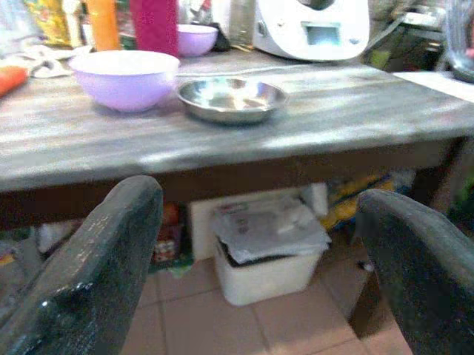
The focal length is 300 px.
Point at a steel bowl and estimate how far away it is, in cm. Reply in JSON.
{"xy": [223, 100], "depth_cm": 46.7}
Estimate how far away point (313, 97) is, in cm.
52.4
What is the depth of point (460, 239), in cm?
6.6
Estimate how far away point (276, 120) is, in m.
0.428
